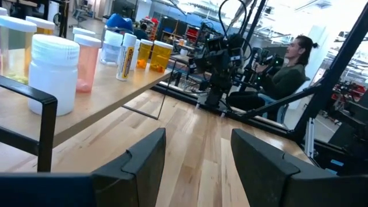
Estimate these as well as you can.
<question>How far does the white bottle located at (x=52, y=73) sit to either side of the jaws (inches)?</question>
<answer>Left by 4.3 inches.</answer>
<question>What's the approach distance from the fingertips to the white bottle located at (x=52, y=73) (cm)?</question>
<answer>4.1 centimetres.</answer>
